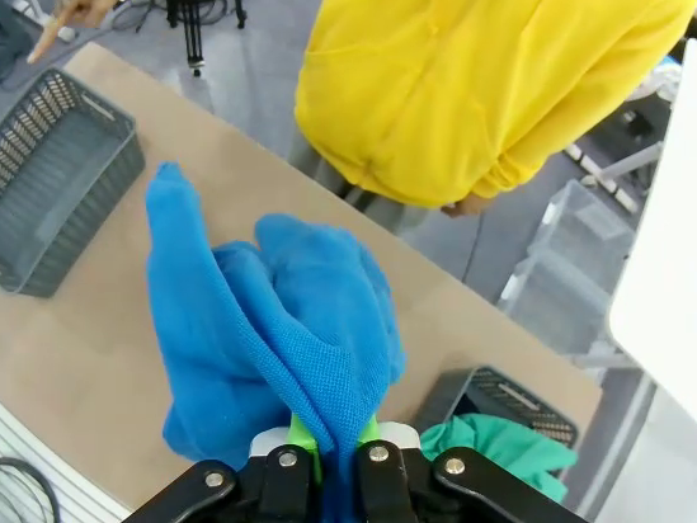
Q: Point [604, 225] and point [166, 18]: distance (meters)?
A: 2.07 m.
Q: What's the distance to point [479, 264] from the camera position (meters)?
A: 1.76 m.
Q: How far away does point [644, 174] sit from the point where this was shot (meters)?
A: 2.00 m.
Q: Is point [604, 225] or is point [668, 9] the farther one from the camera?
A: Point [604, 225].
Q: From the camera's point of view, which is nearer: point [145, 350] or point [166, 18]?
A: Point [145, 350].
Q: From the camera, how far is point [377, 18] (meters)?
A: 0.56 m.
